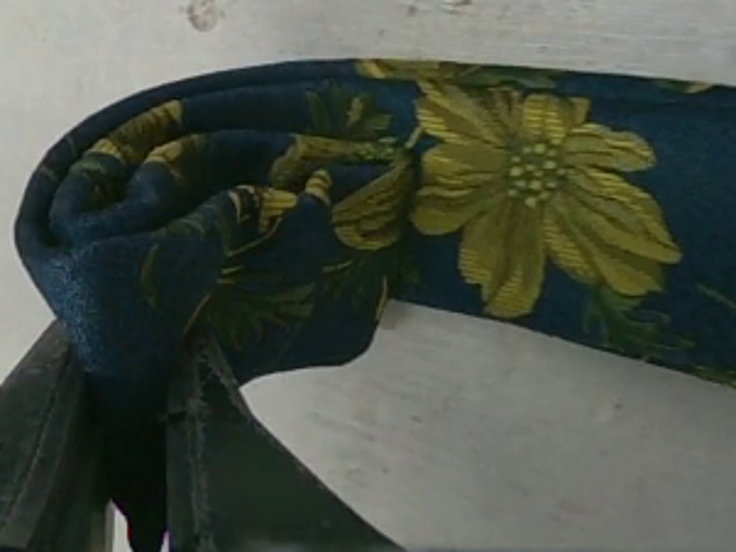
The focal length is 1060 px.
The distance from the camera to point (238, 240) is 5.6 in.
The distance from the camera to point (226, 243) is 5.4 in.
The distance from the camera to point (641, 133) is 6.1 in.
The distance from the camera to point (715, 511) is 7.0 in.
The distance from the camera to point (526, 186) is 6.4 in.
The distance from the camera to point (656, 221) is 6.1 in.
